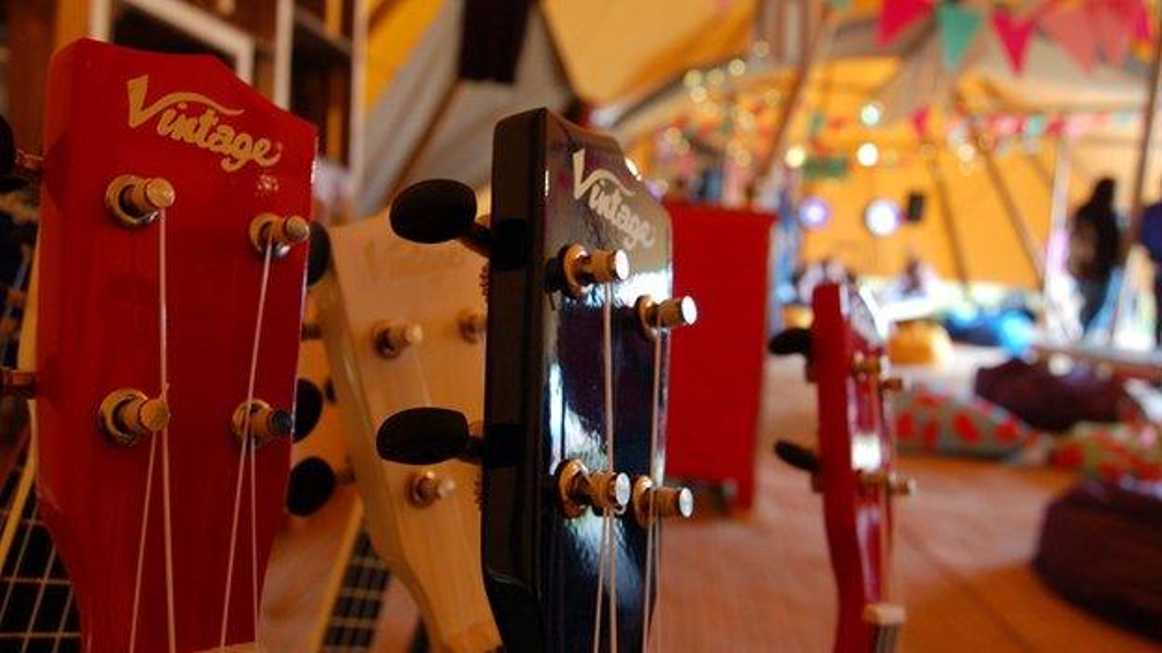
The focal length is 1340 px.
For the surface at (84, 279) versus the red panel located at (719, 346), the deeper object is the red panel located at (719, 346).
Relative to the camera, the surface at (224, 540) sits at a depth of 184.1 cm.
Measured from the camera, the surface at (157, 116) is 177.2 cm away.
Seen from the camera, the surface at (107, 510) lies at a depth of 174.1 cm.
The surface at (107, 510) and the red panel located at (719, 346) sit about 268.0 cm from each other.
